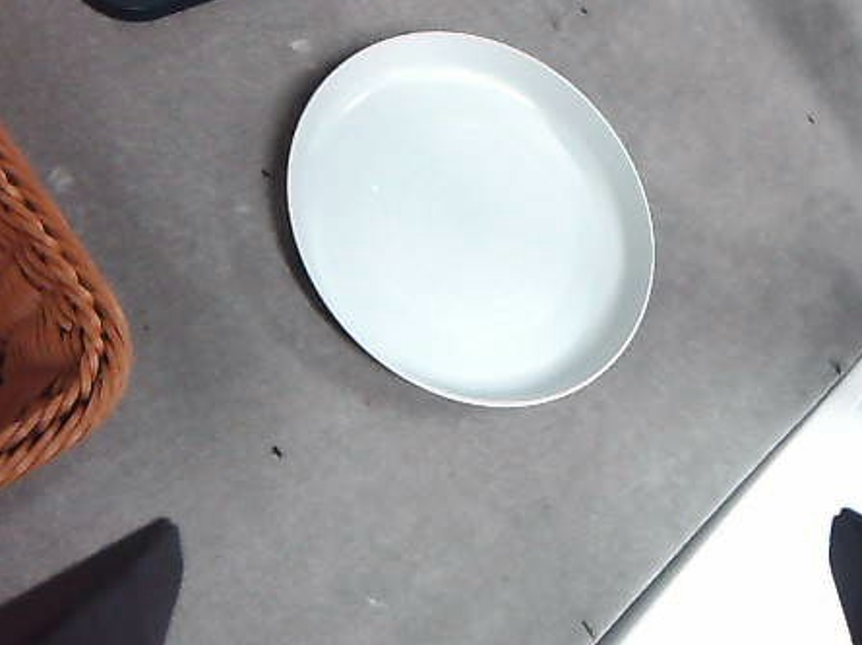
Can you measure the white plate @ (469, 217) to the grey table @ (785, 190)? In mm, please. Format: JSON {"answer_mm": 215}
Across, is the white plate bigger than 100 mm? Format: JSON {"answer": true}
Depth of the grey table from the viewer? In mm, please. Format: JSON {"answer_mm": 528}
